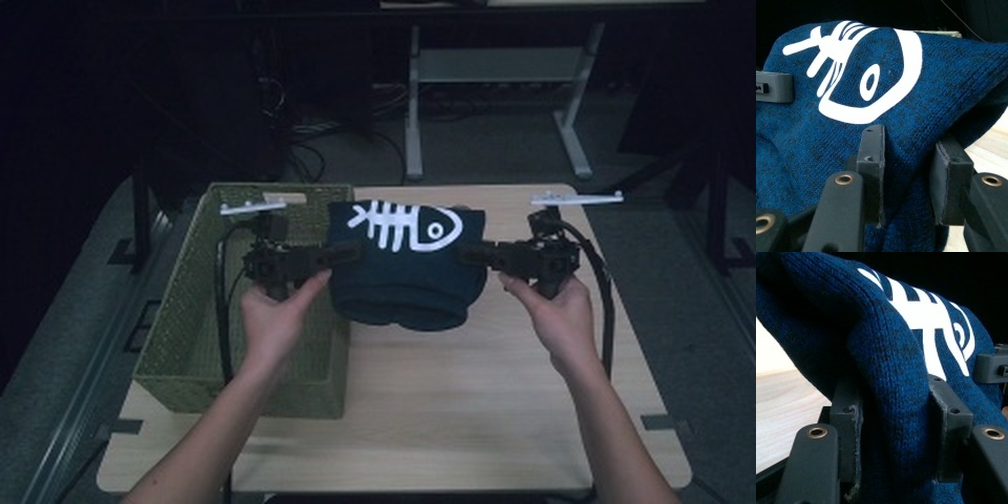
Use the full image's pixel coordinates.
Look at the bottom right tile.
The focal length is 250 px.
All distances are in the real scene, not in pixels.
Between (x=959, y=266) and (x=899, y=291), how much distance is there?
4.380 feet

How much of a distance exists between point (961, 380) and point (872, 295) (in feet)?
0.30

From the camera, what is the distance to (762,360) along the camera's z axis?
36.6 cm

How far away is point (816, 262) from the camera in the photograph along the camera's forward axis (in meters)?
0.08

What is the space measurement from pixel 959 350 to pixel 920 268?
1.39m

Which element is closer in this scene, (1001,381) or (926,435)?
(926,435)

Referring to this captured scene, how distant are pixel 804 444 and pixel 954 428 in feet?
0.14

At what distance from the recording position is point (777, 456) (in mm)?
286

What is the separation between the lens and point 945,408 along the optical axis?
76mm

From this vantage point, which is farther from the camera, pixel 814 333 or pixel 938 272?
pixel 938 272

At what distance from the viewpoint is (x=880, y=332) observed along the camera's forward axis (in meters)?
0.08

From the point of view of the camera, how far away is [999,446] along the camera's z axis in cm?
6.5

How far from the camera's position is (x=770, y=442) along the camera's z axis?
292 mm

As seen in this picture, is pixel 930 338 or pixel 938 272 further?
pixel 938 272

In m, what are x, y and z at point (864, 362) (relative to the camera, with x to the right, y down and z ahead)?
(-0.006, -0.005, 0.082)

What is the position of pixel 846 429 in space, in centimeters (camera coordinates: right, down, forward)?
(-1.1, 1.6, 7.6)

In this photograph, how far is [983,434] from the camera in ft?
0.23
